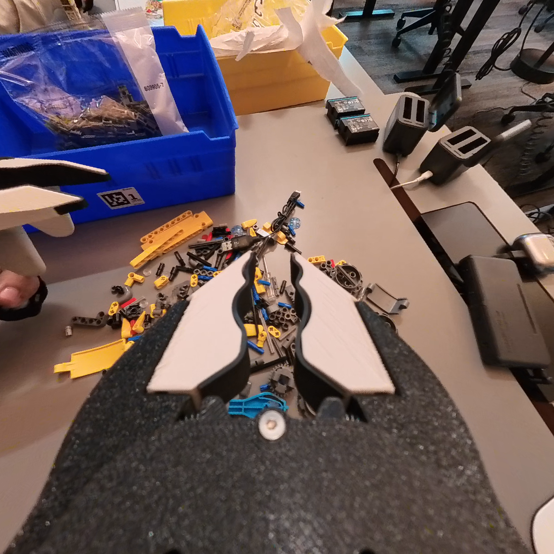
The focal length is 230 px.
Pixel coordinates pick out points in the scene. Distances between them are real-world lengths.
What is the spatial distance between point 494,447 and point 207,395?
31.1cm

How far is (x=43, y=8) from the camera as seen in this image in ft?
1.51

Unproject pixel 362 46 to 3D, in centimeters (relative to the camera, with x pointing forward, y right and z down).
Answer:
(198.6, 73.3, -197.1)

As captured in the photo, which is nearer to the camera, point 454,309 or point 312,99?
point 454,309

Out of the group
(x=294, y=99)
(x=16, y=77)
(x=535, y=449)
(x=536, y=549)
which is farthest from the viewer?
(x=294, y=99)

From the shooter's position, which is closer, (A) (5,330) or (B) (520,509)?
(B) (520,509)

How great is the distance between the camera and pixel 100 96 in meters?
0.31

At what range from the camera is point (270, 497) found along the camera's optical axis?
0.137 feet

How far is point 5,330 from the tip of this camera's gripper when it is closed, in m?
0.30

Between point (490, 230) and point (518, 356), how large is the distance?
0.599ft

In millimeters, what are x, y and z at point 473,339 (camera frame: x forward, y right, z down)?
(268, 226, 72)

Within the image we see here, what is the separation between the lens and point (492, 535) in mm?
40

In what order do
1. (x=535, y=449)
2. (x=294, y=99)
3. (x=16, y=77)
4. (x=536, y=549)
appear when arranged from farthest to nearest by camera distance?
1. (x=294, y=99)
2. (x=16, y=77)
3. (x=535, y=449)
4. (x=536, y=549)

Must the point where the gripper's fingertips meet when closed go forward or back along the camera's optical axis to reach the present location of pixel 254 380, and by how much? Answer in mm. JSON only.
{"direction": "forward", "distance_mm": 83}

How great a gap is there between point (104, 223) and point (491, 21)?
3977 mm

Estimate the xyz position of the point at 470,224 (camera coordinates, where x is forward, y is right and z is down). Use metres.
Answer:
(0.335, 0.280, -0.076)

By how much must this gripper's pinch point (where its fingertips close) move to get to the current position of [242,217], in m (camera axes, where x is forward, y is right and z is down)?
(0.163, -0.047, -0.066)

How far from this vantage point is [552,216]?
131.2 cm

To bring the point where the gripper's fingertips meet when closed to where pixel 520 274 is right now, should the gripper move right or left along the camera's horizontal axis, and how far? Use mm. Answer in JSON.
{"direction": "right", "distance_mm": 321}

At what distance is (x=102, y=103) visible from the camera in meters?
0.30

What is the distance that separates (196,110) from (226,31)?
0.15 meters

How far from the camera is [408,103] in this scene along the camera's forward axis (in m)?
0.37

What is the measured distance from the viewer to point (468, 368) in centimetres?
25.4

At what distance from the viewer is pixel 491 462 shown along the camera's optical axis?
220mm

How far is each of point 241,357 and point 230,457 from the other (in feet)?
0.09

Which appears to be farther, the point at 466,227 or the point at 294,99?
the point at 294,99

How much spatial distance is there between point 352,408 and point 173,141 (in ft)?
0.86
